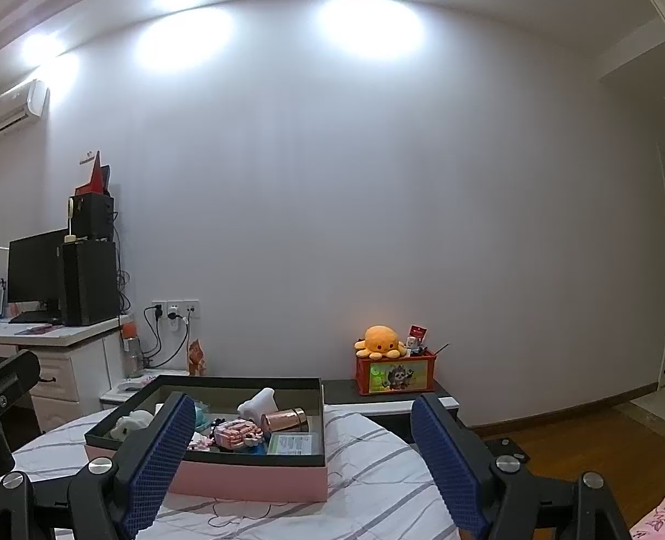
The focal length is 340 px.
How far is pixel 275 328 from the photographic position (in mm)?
1520

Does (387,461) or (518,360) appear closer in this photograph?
(387,461)

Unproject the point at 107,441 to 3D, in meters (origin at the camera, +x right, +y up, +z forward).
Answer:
(-0.247, -0.183, 0.273)

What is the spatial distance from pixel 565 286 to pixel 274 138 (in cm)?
179.1

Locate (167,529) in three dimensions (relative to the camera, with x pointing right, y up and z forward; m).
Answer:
(-0.149, -0.237, 0.213)

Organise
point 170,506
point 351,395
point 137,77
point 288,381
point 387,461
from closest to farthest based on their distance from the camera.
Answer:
point 170,506, point 387,461, point 288,381, point 351,395, point 137,77

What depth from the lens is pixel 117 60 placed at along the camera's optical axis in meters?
1.427

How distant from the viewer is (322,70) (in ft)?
4.995

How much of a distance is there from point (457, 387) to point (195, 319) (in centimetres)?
136.9

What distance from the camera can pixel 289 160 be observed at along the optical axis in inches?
59.74

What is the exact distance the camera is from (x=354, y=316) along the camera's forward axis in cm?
155.1

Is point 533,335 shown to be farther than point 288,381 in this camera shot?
Yes

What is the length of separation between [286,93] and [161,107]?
66.2 centimetres

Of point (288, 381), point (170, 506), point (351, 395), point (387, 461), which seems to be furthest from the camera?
point (351, 395)

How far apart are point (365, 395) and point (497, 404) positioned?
0.876m

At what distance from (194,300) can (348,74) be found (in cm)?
137.7

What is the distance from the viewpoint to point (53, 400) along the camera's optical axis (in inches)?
35.74

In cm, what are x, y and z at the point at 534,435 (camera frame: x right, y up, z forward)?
(121.3, -90.4, 152.5)

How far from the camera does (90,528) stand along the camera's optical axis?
1.54 inches

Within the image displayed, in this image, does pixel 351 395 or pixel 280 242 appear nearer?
pixel 351 395

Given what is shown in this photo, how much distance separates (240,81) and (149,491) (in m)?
1.812

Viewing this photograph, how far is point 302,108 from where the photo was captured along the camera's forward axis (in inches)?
59.78

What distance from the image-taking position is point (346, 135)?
153.6 centimetres
